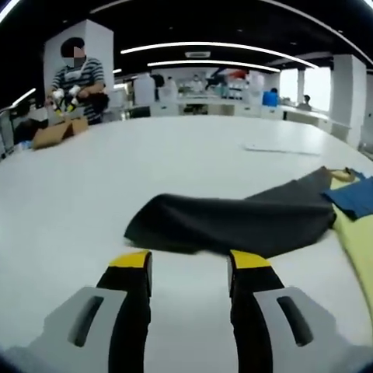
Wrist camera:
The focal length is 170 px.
(1) Where along the depth axis is the white bench at column 88, row 179, counting from the camera?
Solution: approx. 31.7 centimetres
(2) For the surface at column 279, row 67 and the surface at column 156, row 108, which is farther from the camera?
Solution: the surface at column 279, row 67
(3) Camera distance of the surface at column 122, row 123?
Solution: approx. 85.5 centimetres
(4) How far from the camera would you say the surface at column 184, row 166 is?
Solution: approx. 34.3 centimetres
(5) which is nearer, the surface at column 161, row 300 or the surface at column 61, row 207
Solution: the surface at column 161, row 300
(6) How far into the scene is the surface at column 314, row 130, counting from the camera?
Solution: approx. 72.2 centimetres
